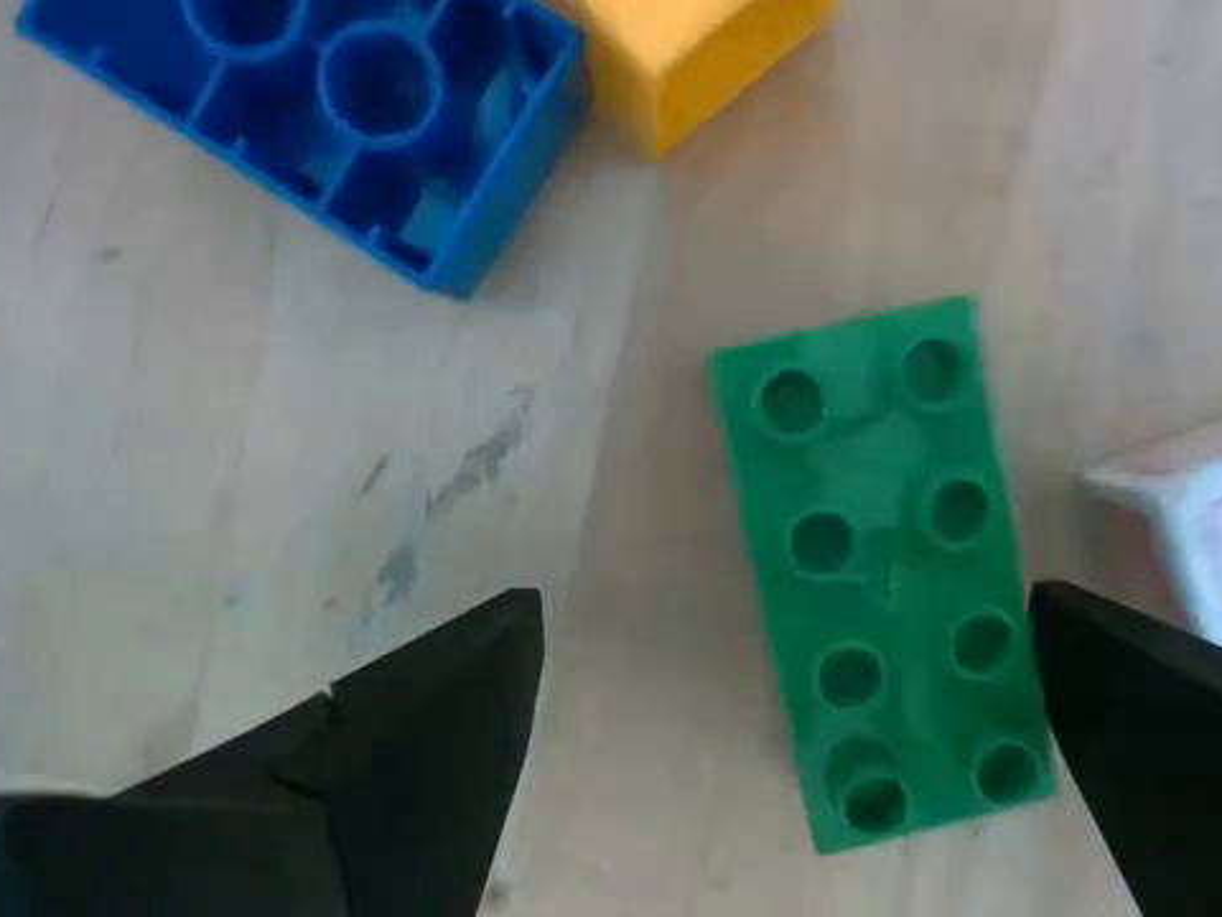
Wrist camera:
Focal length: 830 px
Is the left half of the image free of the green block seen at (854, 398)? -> yes
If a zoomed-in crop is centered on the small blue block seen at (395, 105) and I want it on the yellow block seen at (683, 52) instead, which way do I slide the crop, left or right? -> right
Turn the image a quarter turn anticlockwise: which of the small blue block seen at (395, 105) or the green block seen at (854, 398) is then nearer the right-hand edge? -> the green block
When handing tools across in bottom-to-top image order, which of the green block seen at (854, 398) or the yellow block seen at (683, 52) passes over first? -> the green block
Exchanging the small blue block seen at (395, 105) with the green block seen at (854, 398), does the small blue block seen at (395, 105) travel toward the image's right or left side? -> right
